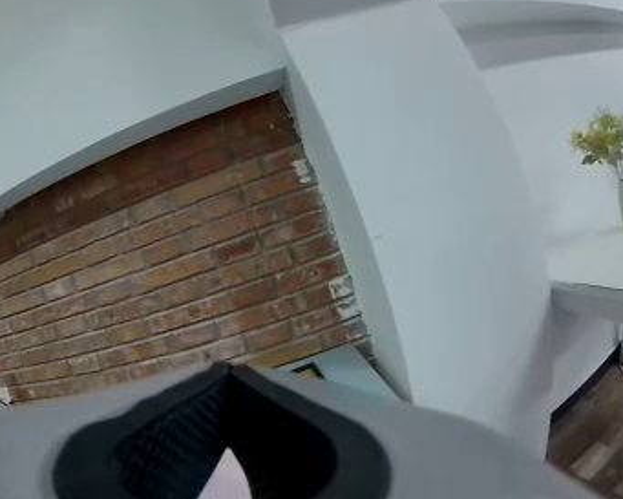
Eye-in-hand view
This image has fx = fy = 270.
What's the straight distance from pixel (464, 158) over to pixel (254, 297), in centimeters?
56.2
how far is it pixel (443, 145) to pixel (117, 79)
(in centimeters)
72.0
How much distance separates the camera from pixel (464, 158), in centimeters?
55.0
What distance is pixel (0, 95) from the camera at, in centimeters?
36.9
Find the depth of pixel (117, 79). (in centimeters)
45.3
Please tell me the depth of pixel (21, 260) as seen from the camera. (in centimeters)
52.9
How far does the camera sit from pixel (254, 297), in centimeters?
67.9
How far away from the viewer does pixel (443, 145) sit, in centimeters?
54.0
